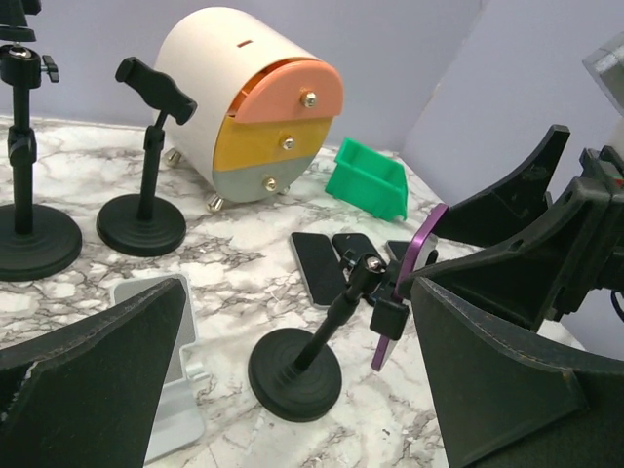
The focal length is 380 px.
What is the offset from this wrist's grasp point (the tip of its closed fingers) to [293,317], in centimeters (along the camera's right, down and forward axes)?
(-2.2, 8.6, 36.0)

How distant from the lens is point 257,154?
545 mm

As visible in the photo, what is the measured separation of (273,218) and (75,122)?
0.369 m

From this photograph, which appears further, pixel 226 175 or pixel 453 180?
pixel 453 180

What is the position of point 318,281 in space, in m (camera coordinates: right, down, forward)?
(0.005, 0.062, 0.563)

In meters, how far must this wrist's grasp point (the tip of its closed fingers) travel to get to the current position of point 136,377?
0.063

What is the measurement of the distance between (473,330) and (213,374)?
14.61 inches

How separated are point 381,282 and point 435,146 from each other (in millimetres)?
794

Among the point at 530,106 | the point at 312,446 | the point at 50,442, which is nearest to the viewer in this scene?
the point at 50,442

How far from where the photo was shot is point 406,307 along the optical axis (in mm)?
273

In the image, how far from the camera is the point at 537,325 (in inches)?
7.98

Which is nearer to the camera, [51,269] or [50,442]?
[50,442]

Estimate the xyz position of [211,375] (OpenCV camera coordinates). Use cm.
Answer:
(-11.2, 14.7, 40.8)

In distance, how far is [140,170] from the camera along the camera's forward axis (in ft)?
1.987

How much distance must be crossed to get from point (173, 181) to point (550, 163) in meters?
0.529

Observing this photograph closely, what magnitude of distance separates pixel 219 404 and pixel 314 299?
0.194 metres

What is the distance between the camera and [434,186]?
1.016 m

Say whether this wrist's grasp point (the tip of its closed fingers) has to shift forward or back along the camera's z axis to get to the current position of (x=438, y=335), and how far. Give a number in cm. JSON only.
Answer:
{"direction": "back", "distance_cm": 3.0}

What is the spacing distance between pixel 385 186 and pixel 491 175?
1.051ft

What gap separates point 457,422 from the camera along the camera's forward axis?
10.3cm

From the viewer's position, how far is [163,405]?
36.0 centimetres

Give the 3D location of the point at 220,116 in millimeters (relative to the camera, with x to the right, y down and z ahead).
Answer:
(-116, -151, 470)

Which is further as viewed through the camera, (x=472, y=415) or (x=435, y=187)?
(x=435, y=187)

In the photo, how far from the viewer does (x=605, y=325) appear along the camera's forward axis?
714mm

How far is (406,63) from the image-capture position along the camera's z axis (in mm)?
886

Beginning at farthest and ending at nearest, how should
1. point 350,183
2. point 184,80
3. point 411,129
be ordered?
point 411,129 > point 350,183 > point 184,80

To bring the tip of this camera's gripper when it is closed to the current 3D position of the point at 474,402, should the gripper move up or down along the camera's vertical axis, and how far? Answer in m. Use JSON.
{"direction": "down", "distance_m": 0.021}
